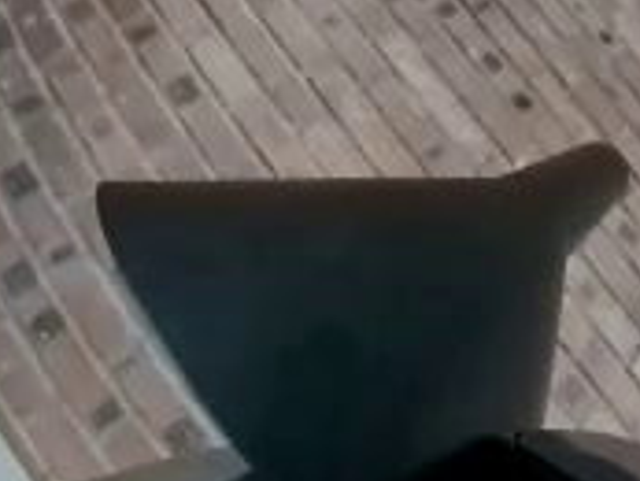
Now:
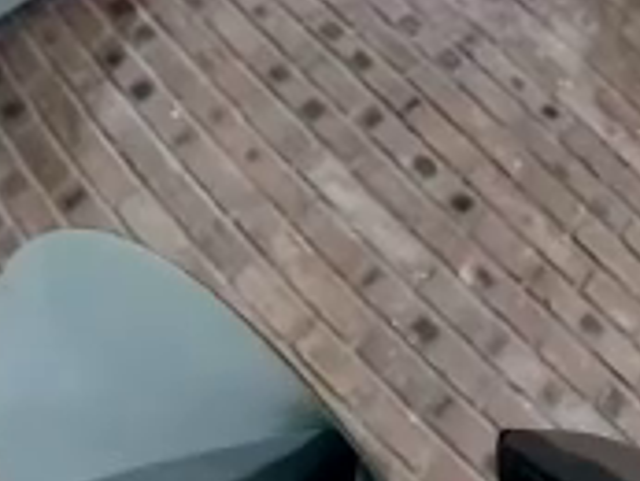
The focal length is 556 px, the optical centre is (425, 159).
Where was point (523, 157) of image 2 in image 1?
[579, 72]
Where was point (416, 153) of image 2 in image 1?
[484, 49]
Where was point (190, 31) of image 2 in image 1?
out of view
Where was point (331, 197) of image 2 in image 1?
[402, 72]
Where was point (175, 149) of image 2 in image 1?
[254, 2]
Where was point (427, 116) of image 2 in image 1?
[497, 18]
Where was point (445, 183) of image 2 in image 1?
[509, 80]
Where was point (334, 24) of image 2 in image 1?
out of view
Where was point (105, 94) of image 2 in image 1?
out of view
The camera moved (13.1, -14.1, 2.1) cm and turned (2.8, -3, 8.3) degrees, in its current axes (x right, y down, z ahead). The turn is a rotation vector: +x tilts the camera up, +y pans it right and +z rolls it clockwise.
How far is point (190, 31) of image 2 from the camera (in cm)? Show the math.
In image 1: out of view, so can't triangulate
Estimated depth ≈ 85.8 cm
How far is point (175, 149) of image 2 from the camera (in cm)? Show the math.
In image 1: (254, 2)
Lens distortion: too large to triangulate
Estimated depth ≈ 77.4 cm
